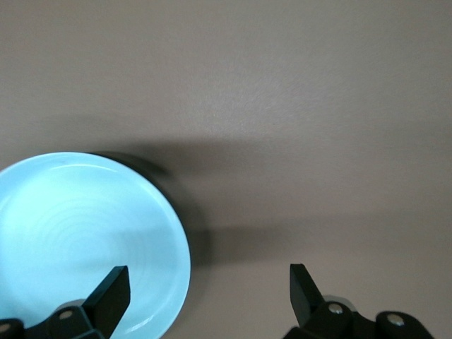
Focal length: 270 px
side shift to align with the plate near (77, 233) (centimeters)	11.6 left
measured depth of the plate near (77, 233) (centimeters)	22.9
